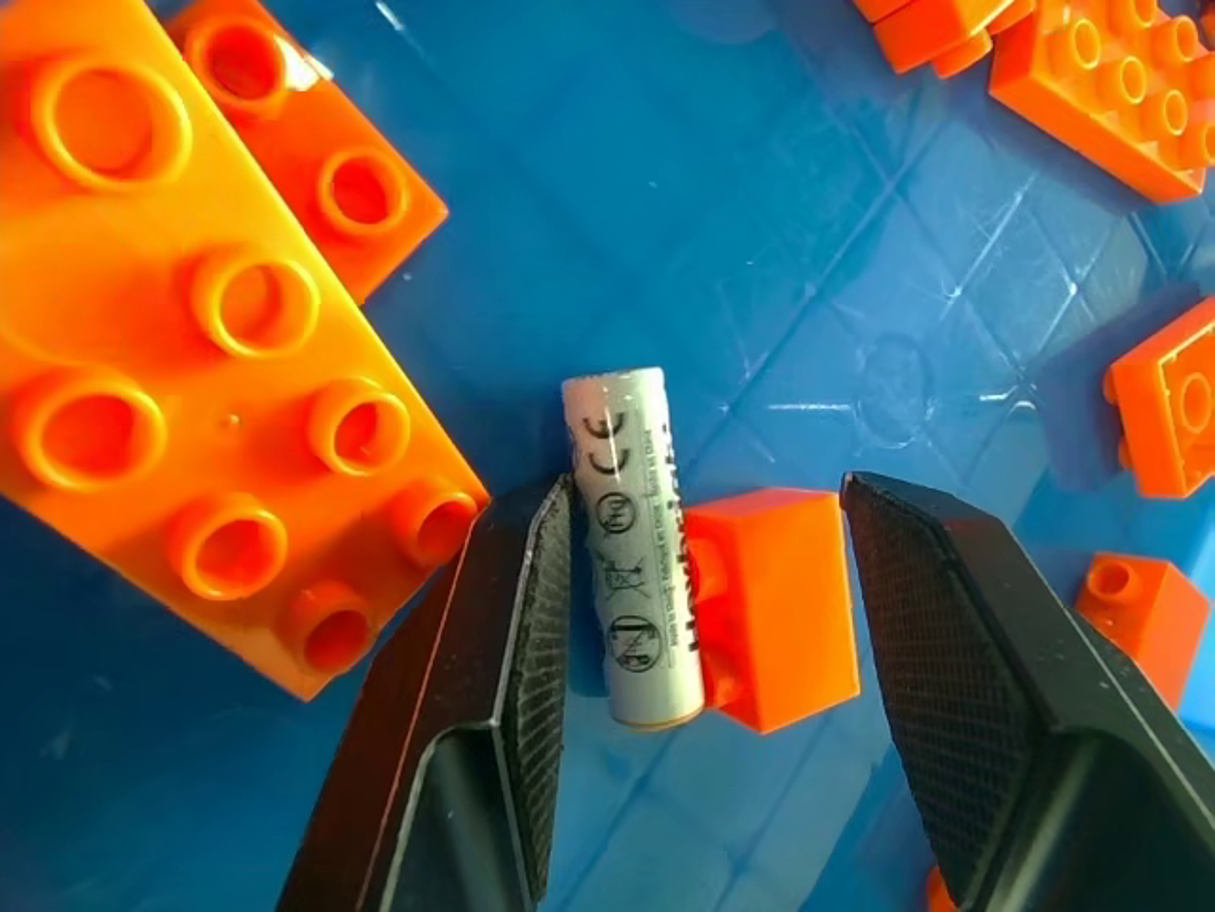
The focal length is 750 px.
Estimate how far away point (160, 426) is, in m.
0.07
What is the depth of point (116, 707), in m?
0.08
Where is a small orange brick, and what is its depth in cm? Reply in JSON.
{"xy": [769, 605], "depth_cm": 10.1}
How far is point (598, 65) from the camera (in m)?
0.10
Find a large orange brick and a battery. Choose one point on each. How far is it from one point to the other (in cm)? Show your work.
Large orange brick: pixel (209, 382), depth ~ 6.8 cm
Battery: pixel (636, 550), depth ~ 9.6 cm
Offset in the image plane ~ 4.4 cm
Depth offset = 9.6 - 6.8 = 2.8 cm
Straight-line distance = sqrt(offset in the image plane**2 + depth offset**2) = sqrt(4.4**2 + 2.8**2) = 5.2 cm
